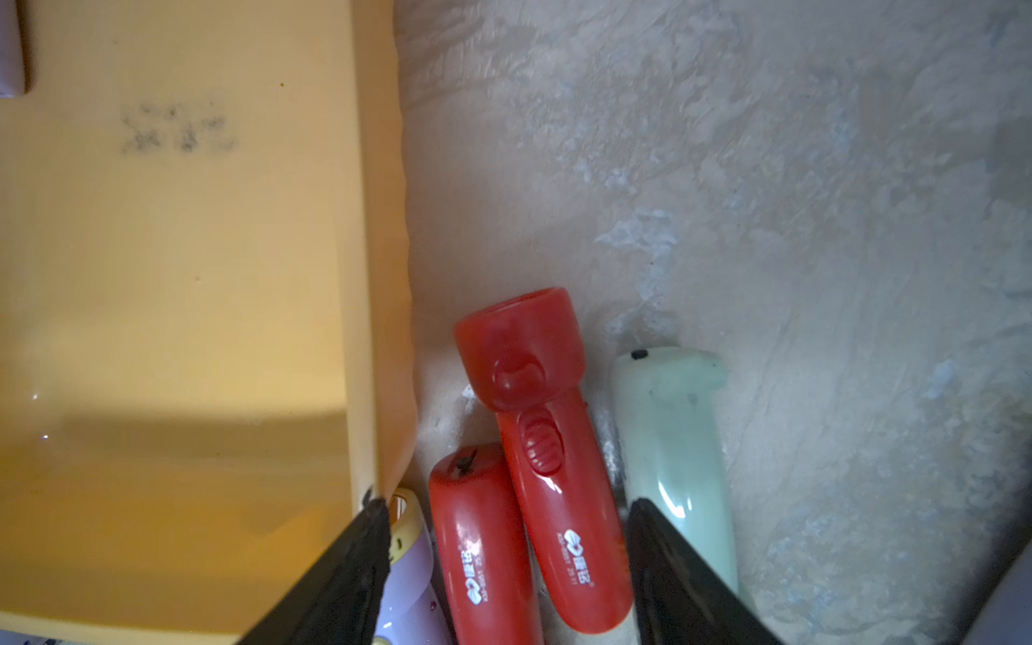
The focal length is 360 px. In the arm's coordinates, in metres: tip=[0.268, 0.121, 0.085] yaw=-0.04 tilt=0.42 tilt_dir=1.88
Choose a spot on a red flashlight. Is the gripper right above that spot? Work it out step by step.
Red flashlight: at (521, 348)
Where the gripper would land: (526, 465)
Error right in the image: about -0.002 m
Error up in the image: about 0.040 m
Image right, in the arm's axes = (cos(yaw), sin(yaw)) = (cos(-0.04), sin(-0.04)) = (0.999, -0.040)
Image up, in the arm's axes = (-sin(yaw), cos(yaw)) = (0.040, 0.999)
Move = error right * image right + error up * image up = -0.002 * (0.999, -0.040) + 0.040 * (0.040, 0.999) = (0.000, 0.040) m
Goal = tip + move = (0.268, 0.121) + (0.000, 0.040) = (0.268, 0.161) m
Distance to move = sqrt(0.000^2 + 0.040^2) = 0.040 m
Lined up (within 0.02 m)? 0.040 >= 0.02, so no
